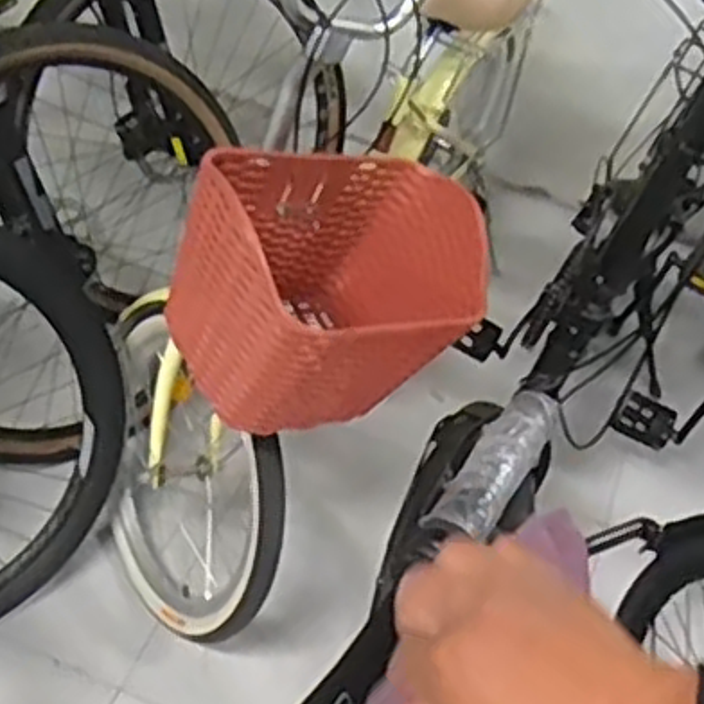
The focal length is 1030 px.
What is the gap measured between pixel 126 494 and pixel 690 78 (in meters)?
1.129

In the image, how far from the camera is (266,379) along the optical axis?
3.547 ft

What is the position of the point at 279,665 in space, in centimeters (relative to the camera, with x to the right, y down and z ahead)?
(-10.9, 47.1, 153.3)

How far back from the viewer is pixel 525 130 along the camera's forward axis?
2.294m

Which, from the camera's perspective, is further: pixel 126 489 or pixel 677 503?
pixel 677 503

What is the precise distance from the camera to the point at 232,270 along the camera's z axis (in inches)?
40.62

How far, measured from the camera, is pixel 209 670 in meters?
1.527

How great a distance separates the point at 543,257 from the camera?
7.265ft

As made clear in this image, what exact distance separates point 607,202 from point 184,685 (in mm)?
1148

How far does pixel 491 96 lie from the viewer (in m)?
2.025

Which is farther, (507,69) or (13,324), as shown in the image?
(507,69)

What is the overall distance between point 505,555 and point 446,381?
1401 millimetres

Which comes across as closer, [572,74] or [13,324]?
[13,324]

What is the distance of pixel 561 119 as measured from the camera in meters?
2.280

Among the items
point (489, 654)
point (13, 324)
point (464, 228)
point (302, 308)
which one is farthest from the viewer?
point (13, 324)

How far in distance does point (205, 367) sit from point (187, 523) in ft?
1.446

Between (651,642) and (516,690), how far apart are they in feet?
3.500

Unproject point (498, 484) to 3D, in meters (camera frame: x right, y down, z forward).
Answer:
(0.083, 0.075, 0.584)

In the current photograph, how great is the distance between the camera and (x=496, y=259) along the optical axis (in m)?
2.175

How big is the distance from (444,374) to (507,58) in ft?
2.162

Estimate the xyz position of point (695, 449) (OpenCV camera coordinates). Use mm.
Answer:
(608, 173, 1835)

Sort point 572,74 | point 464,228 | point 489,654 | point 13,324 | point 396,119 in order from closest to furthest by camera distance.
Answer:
1. point 489,654
2. point 464,228
3. point 13,324
4. point 396,119
5. point 572,74

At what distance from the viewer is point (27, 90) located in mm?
1497
